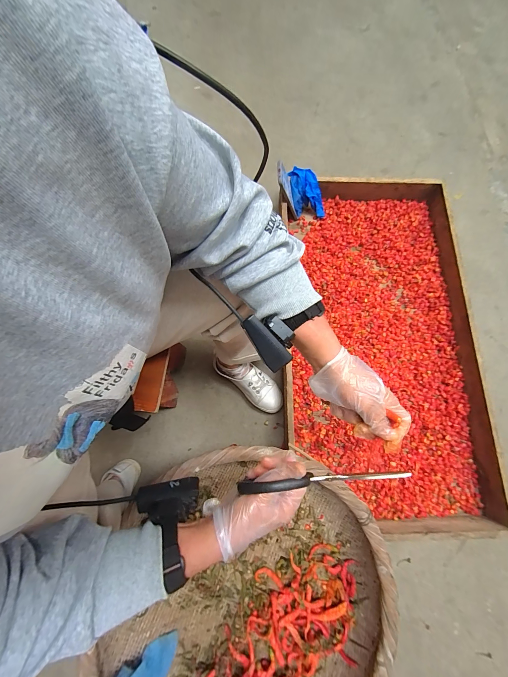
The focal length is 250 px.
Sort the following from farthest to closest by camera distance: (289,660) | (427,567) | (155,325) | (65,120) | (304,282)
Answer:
(427,567) → (289,660) → (304,282) → (155,325) → (65,120)

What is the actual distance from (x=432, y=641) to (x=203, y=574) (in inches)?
22.43

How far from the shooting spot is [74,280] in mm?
170

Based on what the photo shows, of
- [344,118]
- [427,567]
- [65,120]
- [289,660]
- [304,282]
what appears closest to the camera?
[65,120]

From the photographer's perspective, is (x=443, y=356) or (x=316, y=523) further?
(x=443, y=356)

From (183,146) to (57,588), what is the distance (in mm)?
380

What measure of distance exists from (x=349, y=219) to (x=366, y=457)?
0.70 m

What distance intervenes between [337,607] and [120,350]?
2.059 feet

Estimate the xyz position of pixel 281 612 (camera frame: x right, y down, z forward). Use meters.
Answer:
(0.053, 0.530, 0.471)

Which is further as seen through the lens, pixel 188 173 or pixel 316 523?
pixel 316 523

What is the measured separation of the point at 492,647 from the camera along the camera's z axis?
543mm

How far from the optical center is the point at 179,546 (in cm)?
25.7

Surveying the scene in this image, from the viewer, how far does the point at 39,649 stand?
20.4cm

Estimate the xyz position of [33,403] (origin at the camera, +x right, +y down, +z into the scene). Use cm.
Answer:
(-16.4, 4.9, 19.4)

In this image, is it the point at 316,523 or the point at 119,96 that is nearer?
the point at 119,96

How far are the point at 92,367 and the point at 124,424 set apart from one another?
249 millimetres

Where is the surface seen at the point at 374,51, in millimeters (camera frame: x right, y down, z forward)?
(486, -1154, 1046)

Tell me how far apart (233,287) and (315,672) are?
721 millimetres

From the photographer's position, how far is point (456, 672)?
54.1cm

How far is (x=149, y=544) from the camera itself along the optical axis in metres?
0.26

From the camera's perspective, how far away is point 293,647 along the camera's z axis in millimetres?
467

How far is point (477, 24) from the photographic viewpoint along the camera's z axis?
1.06 meters

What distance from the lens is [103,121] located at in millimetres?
130
